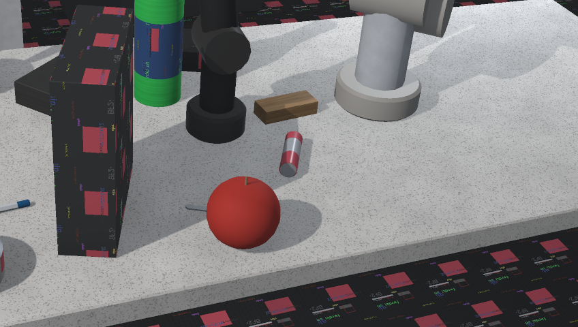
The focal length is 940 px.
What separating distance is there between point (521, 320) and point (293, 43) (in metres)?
1.096

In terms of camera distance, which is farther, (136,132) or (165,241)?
(136,132)

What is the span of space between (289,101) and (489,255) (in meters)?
1.307

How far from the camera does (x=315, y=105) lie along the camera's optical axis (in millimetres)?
1201

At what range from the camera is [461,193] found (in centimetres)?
109.0

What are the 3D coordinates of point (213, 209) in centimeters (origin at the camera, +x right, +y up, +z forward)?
(-7.6, -4.6, 93.7)

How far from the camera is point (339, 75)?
4.042 ft

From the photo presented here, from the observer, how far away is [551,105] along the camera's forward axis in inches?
50.84

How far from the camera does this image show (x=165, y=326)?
2.038m

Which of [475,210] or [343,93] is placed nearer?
[475,210]

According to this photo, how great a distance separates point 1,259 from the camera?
0.878m

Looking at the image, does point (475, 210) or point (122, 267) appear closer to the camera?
point (122, 267)

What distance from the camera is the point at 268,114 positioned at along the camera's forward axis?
116.9 cm

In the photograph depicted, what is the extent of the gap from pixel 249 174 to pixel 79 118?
0.923 feet

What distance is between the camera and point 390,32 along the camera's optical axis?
1.161 metres

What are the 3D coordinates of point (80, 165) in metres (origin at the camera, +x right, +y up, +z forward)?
(-0.194, -0.002, 0.872)

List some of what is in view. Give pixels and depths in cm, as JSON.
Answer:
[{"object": "box", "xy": [93, 130], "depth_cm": 85.1}, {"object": "block", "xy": [285, 107], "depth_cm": 118.0}, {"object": "battery", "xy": [290, 154], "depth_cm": 108.6}]

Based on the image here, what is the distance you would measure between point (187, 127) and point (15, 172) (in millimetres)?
211
